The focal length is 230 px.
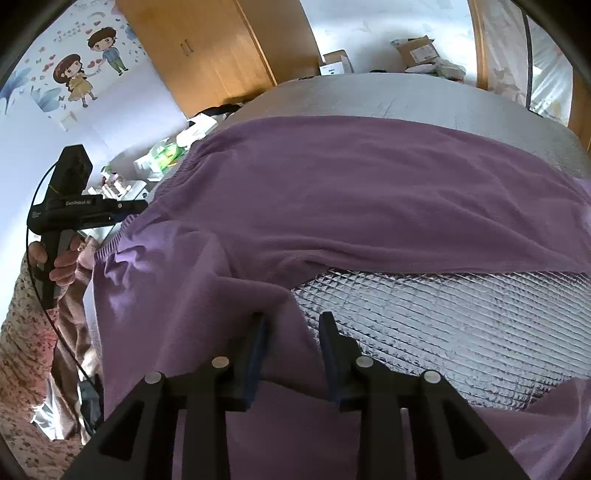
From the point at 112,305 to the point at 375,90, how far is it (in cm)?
52.0

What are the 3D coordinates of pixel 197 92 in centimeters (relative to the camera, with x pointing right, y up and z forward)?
(-56.2, 97.8, 98.6)

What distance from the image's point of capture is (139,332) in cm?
16.9

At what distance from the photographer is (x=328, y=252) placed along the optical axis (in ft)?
0.491

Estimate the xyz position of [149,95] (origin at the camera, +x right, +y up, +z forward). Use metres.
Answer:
(-0.923, 1.051, 0.952)

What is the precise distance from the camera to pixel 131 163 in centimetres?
105.2

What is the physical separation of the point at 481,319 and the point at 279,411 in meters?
0.130

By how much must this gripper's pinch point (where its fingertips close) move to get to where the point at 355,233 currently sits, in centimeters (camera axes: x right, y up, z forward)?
(4.1, 5.3, 2.0)

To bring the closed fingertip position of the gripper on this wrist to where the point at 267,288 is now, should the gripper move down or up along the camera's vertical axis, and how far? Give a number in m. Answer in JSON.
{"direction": "up", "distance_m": 0.021}

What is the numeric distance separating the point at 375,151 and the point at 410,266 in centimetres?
12.9

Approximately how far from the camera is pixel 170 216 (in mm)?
235

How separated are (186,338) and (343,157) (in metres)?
0.201

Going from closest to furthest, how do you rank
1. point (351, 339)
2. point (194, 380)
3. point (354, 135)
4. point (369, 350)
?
point (194, 380) → point (351, 339) → point (369, 350) → point (354, 135)

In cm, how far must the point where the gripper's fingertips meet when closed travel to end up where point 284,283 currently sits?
3.1

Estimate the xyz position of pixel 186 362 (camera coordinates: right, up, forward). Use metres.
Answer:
(-0.064, -0.063, 0.116)

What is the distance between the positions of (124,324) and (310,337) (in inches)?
7.76

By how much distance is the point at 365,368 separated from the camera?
7.2cm

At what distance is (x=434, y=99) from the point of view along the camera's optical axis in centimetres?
24.4

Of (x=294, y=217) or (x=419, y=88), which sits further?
(x=419, y=88)

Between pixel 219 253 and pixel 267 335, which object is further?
pixel 219 253

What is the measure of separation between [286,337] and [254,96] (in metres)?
1.173

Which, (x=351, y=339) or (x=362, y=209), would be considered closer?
(x=351, y=339)

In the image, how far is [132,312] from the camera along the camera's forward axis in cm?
18.5

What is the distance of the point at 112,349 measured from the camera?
170mm

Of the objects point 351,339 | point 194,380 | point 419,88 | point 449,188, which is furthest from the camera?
point 419,88

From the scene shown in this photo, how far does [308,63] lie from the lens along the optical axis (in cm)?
92.4

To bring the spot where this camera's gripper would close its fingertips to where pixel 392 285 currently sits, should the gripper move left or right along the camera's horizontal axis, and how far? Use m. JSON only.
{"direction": "right", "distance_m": 0.060}
